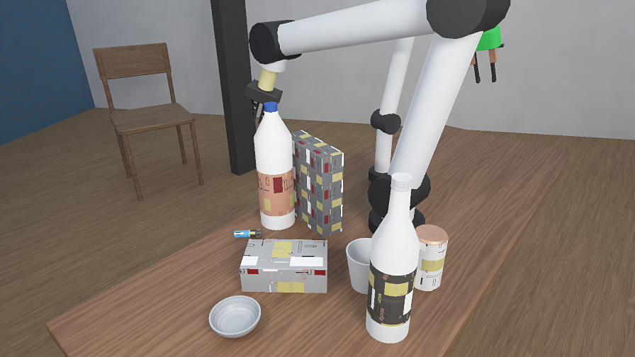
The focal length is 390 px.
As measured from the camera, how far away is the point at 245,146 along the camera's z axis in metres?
2.628

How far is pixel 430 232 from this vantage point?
0.744 meters

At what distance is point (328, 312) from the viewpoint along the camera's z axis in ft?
2.389

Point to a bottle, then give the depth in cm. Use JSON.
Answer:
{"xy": [274, 170], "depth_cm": 89.4}

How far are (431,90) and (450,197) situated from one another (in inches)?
18.10

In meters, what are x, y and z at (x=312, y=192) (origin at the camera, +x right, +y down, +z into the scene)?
(-0.011, 0.033, 0.911)

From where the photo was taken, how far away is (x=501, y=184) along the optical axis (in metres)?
1.175

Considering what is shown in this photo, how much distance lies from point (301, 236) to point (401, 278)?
0.385m

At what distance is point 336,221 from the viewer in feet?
3.072

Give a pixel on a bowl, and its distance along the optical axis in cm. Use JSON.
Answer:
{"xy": [234, 316], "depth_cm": 71.6}

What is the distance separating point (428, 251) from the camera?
726 millimetres

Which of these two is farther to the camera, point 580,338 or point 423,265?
point 580,338

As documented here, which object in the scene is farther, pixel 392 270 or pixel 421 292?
pixel 421 292

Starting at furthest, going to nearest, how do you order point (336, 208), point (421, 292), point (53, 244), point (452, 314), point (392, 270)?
point (53, 244) → point (336, 208) → point (421, 292) → point (452, 314) → point (392, 270)

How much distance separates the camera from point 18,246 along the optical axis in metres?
1.969

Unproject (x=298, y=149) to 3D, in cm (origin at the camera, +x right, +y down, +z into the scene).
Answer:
(-4.6, -7.0, 91.8)

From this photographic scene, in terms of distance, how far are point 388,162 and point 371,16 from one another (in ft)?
1.588

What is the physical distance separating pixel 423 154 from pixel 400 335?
1.197ft

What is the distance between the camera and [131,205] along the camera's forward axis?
2330 mm

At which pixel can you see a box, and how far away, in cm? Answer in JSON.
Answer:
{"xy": [285, 265], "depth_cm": 75.5}
